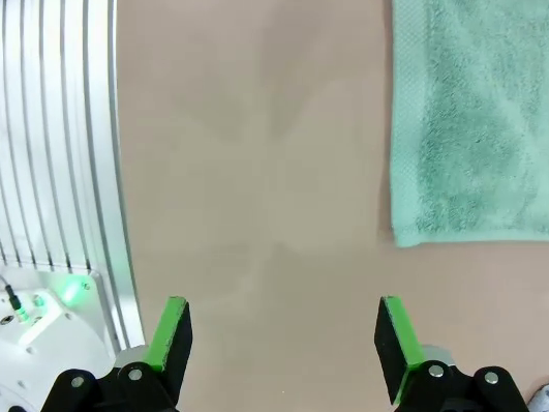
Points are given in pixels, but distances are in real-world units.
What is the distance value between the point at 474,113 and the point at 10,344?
1.645 ft

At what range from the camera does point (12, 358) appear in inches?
12.95

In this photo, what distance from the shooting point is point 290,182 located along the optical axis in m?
0.22

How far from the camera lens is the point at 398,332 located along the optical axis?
0.11 m

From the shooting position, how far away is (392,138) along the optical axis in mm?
206

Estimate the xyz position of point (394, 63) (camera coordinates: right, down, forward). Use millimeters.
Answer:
(66, -79, 191)

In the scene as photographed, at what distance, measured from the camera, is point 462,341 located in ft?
0.83

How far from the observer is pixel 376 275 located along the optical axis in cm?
23.6

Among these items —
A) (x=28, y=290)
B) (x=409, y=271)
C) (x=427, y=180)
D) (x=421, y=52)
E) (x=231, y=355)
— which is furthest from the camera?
(x=28, y=290)

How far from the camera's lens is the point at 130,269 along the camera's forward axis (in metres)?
0.41

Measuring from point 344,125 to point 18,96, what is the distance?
371 mm

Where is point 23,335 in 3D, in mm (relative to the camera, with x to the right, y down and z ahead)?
(-297, 151, 354)

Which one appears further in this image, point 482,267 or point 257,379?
point 257,379

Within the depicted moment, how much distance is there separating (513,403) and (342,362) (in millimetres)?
199

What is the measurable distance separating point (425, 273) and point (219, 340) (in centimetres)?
15.3

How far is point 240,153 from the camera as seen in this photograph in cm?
21.4

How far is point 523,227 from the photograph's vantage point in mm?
218

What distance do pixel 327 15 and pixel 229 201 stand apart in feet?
0.40

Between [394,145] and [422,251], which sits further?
[422,251]

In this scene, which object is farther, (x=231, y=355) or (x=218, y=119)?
(x=231, y=355)

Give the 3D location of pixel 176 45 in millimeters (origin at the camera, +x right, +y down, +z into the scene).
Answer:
(-55, -91, 195)

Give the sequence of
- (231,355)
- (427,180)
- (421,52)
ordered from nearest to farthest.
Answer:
(421,52) < (427,180) < (231,355)

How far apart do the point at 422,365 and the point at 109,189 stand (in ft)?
1.20
